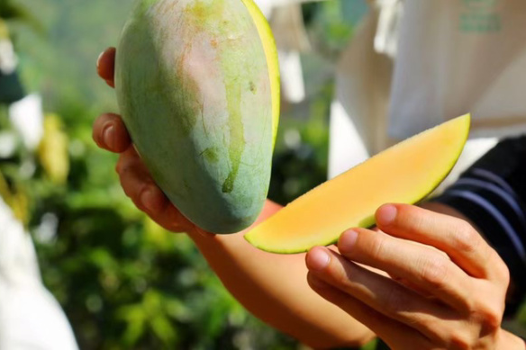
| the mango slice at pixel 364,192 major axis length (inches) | 5.6 |
